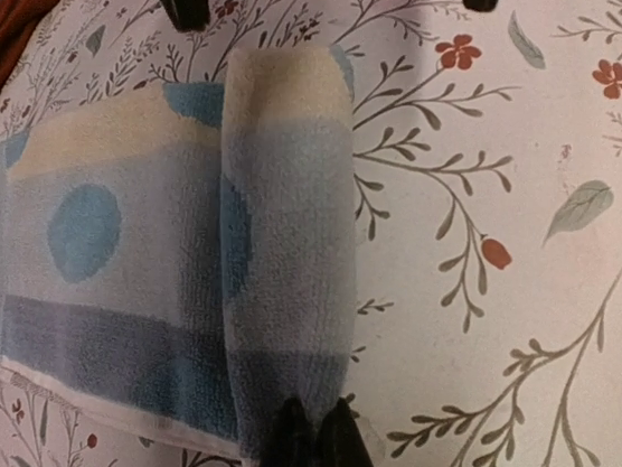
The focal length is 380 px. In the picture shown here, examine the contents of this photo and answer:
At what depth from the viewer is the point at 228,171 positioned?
10.6 centimetres

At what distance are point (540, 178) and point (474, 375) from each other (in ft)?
0.213

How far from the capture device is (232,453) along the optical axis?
0.366 ft

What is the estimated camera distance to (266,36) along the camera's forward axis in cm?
15.8

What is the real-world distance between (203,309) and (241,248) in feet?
0.099

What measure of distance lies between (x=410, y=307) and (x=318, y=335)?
0.034m

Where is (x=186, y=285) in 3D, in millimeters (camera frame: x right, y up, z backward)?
(-41, -17, -120)

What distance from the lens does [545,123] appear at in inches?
4.33

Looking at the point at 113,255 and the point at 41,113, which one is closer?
the point at 113,255

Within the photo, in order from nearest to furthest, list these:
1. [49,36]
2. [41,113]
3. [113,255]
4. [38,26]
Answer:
[113,255], [41,113], [49,36], [38,26]

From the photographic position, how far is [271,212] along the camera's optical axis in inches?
3.90

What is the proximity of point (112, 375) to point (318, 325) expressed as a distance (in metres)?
0.090

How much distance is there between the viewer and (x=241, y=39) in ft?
0.536

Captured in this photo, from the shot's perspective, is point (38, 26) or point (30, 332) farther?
point (38, 26)

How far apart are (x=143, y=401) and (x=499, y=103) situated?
165mm

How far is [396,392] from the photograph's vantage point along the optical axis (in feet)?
0.344

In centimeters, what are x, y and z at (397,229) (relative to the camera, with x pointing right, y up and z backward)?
(2.7, 0.1, -11.8)

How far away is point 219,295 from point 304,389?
0.042 metres

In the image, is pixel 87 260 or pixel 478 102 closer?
pixel 478 102

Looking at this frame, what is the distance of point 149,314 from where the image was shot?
0.124m

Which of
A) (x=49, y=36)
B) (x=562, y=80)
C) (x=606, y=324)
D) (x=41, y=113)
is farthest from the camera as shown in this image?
(x=49, y=36)

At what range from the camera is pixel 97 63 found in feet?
0.666

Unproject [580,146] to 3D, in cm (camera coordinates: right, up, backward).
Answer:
(9.1, 2.9, -10.4)
